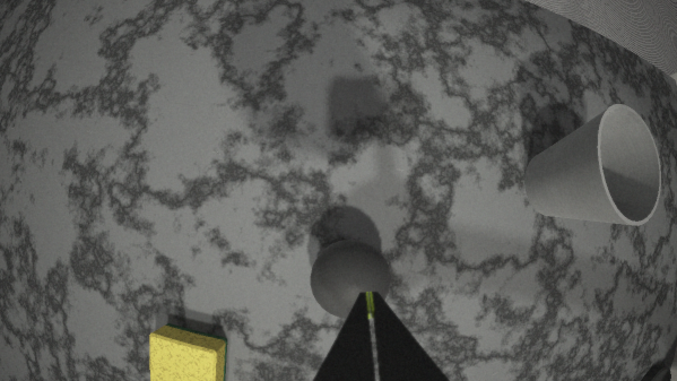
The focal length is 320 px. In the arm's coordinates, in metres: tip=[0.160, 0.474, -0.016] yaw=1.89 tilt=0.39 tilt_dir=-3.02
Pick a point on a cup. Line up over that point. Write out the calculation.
Cup: pixel (580, 173)
Spot straight below the gripper: (355, 276)
Gap right in the picture ≈ 0.157 m
Gap up in the picture ≈ 0.061 m
Picture right, in the arm's axes = (cos(yaw), sin(yaw)) = (cos(1.89), sin(1.89)) = (-0.314, 0.949)
Picture up, in the arm's axes = (-sin(yaw), cos(yaw)) = (-0.949, -0.314)
Move = gap right * picture right + gap up * picture up = 0.157 * (-0.314, 0.949) + 0.061 * (-0.949, -0.314) = (-0.107, 0.130) m
Target = tip + move = (0.160, 0.474) + (-0.107, 0.130) = (0.053, 0.604) m
Length of the move = sqrt((-0.107)^2 + 0.130^2) = 0.168 m
Lined up before the move (within 0.02 m)? 0.168 >= 0.02, so no
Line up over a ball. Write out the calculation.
Ball: pixel (348, 275)
Spot straight below the gripper: (355, 276)
Gap right in the picture ≈ -0.004 m
Gap up in the picture ≈ 0.001 m
Picture right, in the arm's axes = (cos(yaw), sin(yaw)) = (cos(1.89), sin(1.89)) = (-0.314, 0.949)
Picture up, in the arm's axes = (-sin(yaw), cos(yaw)) = (-0.949, -0.314)
Move = gap right * picture right + gap up * picture up = -0.004 * (-0.314, 0.949) + 0.001 * (-0.949, -0.314) = (0.000, -0.004) m
Target = tip + move = (0.160, 0.474) + (0.000, -0.004) = (0.160, 0.470) m
Length of the move = sqrt(0.000^2 + (-0.004)^2) = 0.004 m
Lined up before the move (within 0.02 m)? 0.004 < 0.02, so yes
